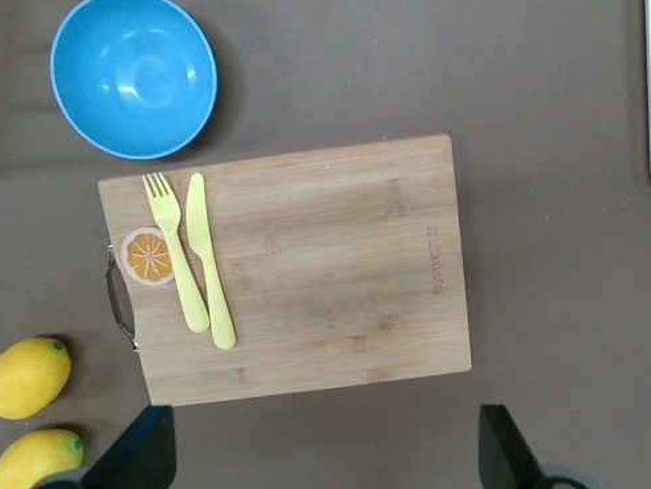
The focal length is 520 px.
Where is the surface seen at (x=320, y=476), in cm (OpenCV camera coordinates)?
(-0.4, 24.9, 56.8)

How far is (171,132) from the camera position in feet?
1.489

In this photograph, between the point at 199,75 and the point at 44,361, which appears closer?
the point at 199,75

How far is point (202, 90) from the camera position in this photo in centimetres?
44.8

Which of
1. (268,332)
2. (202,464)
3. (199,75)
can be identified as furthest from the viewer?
(202,464)

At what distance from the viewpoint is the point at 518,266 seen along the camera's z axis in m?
0.497

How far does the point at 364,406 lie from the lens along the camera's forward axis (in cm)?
54.4

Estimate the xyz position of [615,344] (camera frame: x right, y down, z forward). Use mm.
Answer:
(297, 102, 512)

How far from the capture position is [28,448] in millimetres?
531

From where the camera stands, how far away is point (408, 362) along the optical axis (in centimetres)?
51.6

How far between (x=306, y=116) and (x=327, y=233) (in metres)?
0.109

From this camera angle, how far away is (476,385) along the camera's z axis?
1.744ft

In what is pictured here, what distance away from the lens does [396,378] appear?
52.0cm

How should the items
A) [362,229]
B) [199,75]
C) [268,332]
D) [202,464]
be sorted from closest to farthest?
[199,75], [362,229], [268,332], [202,464]

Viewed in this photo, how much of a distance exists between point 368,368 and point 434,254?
132 millimetres

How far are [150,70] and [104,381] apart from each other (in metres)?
0.318

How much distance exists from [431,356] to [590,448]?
21.1 centimetres

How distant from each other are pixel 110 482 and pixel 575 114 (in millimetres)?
470

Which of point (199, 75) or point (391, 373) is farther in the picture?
point (391, 373)

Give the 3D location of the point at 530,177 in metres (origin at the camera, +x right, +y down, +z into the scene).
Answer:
(0.194, -0.064, 0.474)

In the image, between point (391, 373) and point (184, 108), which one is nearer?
point (184, 108)

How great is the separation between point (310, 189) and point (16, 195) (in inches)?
11.03

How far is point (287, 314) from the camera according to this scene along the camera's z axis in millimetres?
513
